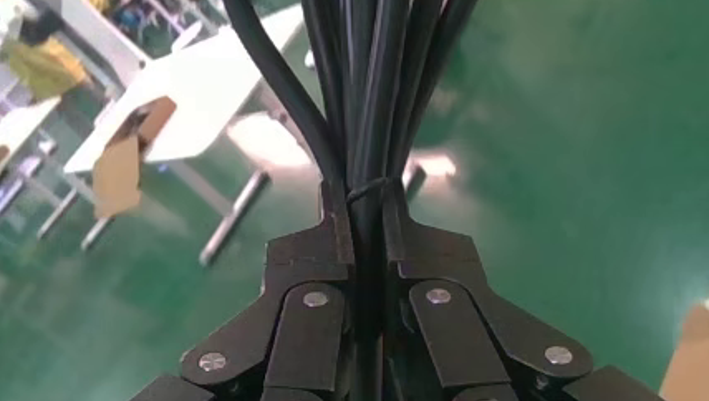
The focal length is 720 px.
Input: Where along the depth axis is point [547, 168], counting from the camera?
Output: ~6.5 feet
Input: Tell me the distance from the camera to point [658, 37].
Output: ~6.8 feet
Input: Point [517, 204]: less than 4 feet from camera? (yes/no)
Output: no
Input: Is the separation between point [166, 207] and the camera under 17 feet? (yes/no)
Output: yes
Input: What's the camera depth reading for point [33, 9]?
Output: ~11.1 feet
